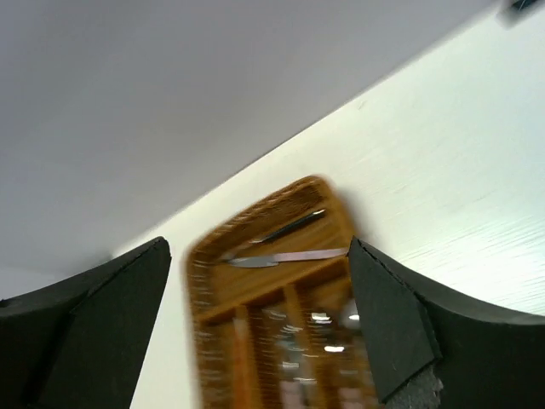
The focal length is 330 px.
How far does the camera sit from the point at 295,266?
491mm

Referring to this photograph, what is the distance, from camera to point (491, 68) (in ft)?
1.37

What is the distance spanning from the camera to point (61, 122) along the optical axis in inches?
18.30

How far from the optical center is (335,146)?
20.55 inches

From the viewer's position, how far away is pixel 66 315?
0.07 m

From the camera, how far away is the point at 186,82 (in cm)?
45.4

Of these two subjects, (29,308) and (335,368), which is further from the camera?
(335,368)

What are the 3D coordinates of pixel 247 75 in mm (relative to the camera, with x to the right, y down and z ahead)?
(-36, -187, 465)

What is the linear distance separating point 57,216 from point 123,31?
1.434 feet

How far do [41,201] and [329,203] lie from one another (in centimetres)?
52.7

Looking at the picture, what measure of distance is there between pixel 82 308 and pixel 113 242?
778 mm

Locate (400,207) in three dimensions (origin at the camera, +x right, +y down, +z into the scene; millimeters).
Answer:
(168, -3, 437)

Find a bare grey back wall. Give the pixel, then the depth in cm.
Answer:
[213,77], 45.4 cm

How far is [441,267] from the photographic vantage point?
0.39 meters

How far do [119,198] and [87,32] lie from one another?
34.1 cm

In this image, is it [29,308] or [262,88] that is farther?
[262,88]

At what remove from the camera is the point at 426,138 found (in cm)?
44.3

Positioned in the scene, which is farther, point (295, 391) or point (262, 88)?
point (262, 88)
